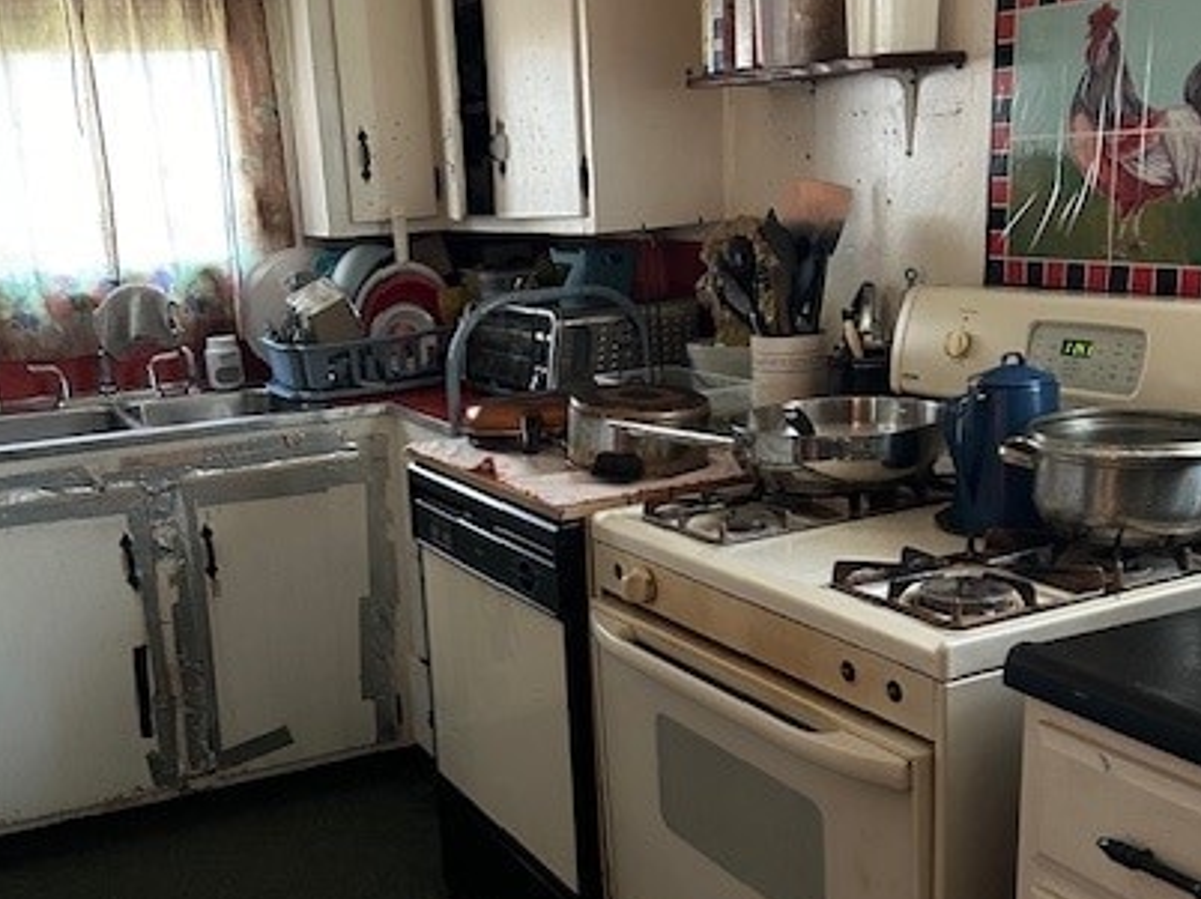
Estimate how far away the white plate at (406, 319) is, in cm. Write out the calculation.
Endpoints: (366, 326), (436, 321)
Physical size ≈ 16.5 cm
Size in pixels = √((436 - 366)² + (326 - 321)²) = 70 px
Focal length ≈ 1440 px
Distance = focal length · physical size / size in pixels = 1440 · 16.5 / 70 = 339.4 cm
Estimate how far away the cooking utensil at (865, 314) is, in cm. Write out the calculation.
Endpoints: (862, 281), (871, 354)
Physical size ≈ 12.9 cm
Size in pixels = √((871 - 862)² + (354 - 281)²) = 74 px
Distance = focal length · physical size / size in pixels = 1440 · 12.9 / 74 = 251.0 cm
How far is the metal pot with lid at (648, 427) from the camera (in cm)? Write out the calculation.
Endpoints: (566, 437), (729, 437)
Physical size ≈ 26.7 cm
Size in pixels = 729 - 566 = 163 px
Distance = focal length · physical size / size in pixels = 1440 · 26.7 / 163 = 235.9 cm
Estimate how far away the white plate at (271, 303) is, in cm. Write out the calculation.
Endpoints: (308, 247), (245, 341)
Physical size ≈ 29.3 cm
Size in pixels = √((308 - 245)² + (341 - 247)²) = 113 px
Distance = focal length · physical size / size in pixels = 1440 · 29.3 / 113 = 373.4 cm
